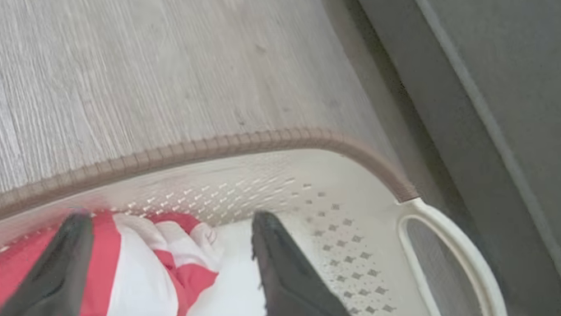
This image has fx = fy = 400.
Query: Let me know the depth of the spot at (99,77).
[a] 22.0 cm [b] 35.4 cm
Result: b
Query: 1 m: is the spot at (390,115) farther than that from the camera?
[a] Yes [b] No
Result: b
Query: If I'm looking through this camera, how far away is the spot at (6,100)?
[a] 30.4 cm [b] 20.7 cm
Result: a
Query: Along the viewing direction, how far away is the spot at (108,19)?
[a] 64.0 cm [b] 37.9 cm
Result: b
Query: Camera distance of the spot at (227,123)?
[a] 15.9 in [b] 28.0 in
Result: a
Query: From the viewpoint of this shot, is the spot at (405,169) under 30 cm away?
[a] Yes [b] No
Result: b
